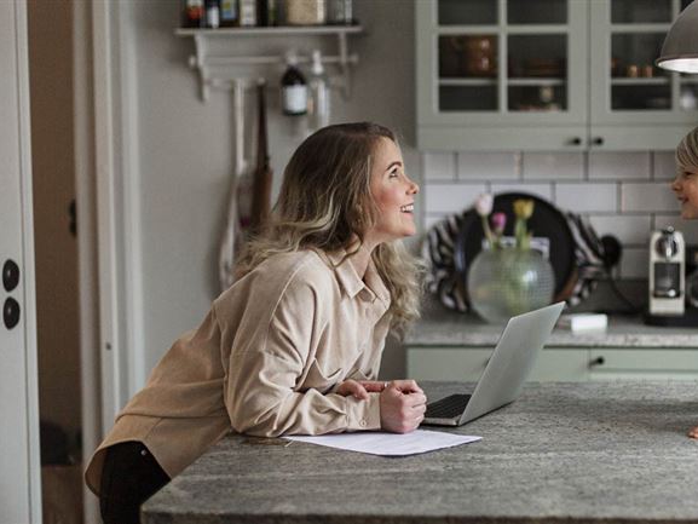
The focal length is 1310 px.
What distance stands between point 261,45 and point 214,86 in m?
0.20

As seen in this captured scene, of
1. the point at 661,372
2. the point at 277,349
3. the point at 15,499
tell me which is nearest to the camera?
the point at 277,349

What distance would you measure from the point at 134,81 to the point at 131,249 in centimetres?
54

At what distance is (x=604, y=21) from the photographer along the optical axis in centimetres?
377

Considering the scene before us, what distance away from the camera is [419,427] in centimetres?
204

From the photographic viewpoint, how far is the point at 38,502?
3.05 m

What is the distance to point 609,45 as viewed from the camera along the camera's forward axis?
377 centimetres

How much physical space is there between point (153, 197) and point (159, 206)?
0.03 m

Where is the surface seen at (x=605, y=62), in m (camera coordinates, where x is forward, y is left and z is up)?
(3.78, -0.74, 0.58)

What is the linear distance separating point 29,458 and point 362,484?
1.58 meters

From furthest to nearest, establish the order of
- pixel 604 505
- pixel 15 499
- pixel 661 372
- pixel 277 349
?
pixel 661 372 > pixel 15 499 > pixel 277 349 > pixel 604 505

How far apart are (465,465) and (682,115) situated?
230cm

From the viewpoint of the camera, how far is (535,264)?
388 cm

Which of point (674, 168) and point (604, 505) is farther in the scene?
point (674, 168)

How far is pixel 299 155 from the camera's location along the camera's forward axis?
2.20 meters

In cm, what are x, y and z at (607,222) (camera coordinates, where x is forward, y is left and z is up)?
(420, -83, 13)

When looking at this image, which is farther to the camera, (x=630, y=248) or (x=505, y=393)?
(x=630, y=248)

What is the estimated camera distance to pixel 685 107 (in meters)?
3.80

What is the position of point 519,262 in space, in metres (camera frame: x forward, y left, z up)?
(3.87, -0.50, 0.00)

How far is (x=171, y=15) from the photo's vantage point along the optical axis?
165 inches

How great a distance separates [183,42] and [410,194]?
2.17 m

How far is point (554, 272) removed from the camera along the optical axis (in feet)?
13.6

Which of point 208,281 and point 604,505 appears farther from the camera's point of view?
point 208,281
